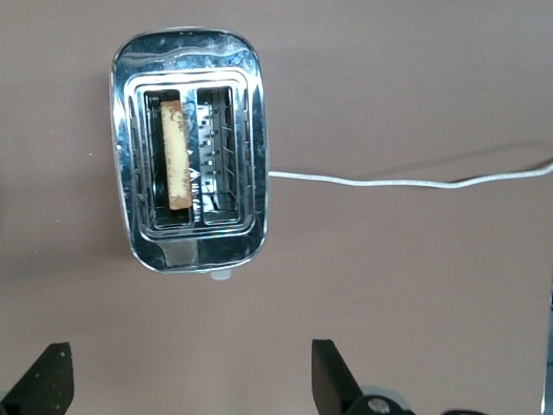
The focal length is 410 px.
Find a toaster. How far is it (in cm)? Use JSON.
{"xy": [192, 151], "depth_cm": 41.3}
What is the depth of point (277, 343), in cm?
66.3
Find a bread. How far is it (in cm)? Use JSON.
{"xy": [177, 169], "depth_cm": 41.3}
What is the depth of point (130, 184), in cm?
40.6
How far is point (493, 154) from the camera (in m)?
0.632
